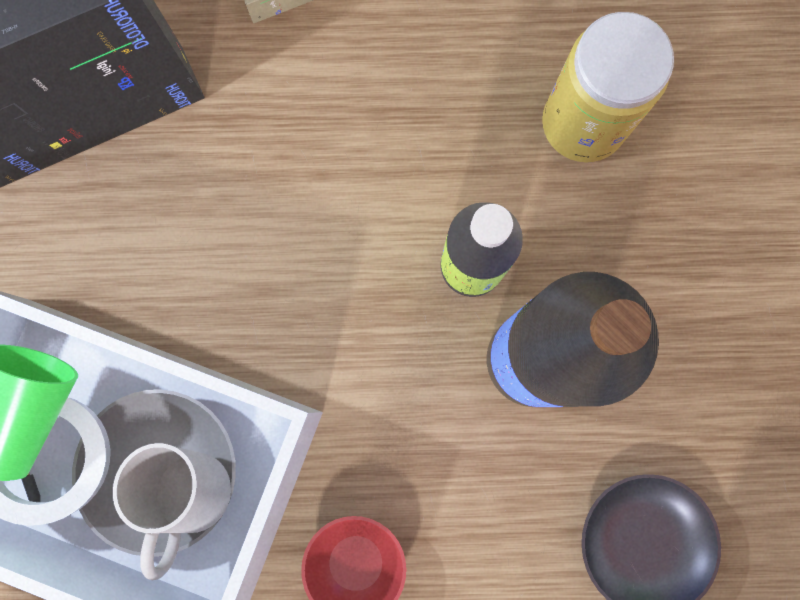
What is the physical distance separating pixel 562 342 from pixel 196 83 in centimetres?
46.1

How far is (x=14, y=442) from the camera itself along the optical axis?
61.5 centimetres

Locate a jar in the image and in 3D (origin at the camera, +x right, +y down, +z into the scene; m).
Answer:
(607, 86), at (0.163, -0.167, 0.632)

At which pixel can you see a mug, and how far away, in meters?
(166,494), 0.698 meters

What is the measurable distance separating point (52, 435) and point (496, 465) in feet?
1.344

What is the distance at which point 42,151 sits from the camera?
0.746m

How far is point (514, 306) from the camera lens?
0.760 m

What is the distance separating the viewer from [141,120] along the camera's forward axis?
2.537ft

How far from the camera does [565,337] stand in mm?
486

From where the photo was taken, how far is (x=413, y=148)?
78.1 centimetres

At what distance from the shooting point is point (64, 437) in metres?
0.742

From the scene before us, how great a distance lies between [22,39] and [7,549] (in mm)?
401

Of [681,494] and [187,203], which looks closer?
[681,494]

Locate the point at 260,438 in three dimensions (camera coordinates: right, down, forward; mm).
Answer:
(-128, 127, 742)

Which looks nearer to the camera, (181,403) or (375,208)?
(181,403)

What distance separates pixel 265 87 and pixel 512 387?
1.256 feet

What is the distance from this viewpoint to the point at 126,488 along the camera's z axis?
2.112ft

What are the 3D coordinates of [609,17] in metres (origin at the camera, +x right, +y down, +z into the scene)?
(0.166, -0.224, 0.639)
